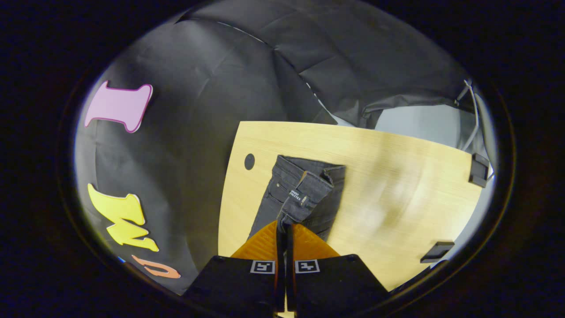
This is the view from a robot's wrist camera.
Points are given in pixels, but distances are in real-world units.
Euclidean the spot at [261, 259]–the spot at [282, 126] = 0.357 meters
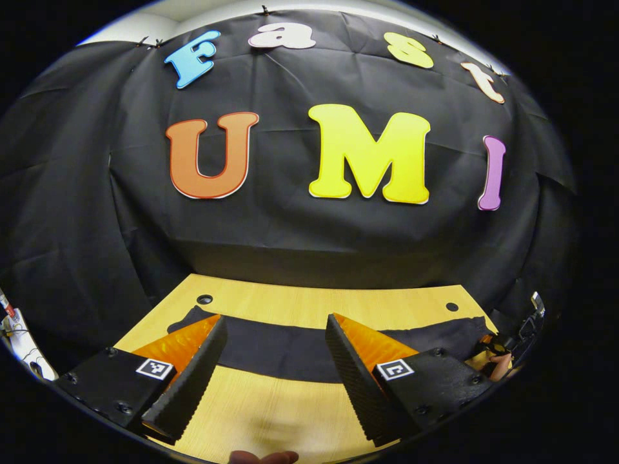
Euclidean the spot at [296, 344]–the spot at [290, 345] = 0.016 meters
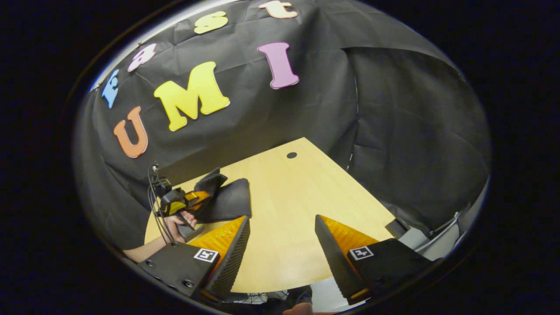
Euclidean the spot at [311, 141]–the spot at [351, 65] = 0.673 meters
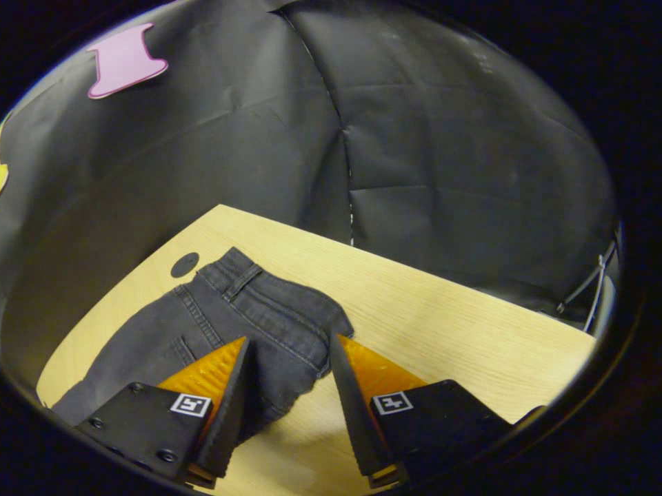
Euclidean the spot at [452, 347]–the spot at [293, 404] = 0.120 meters
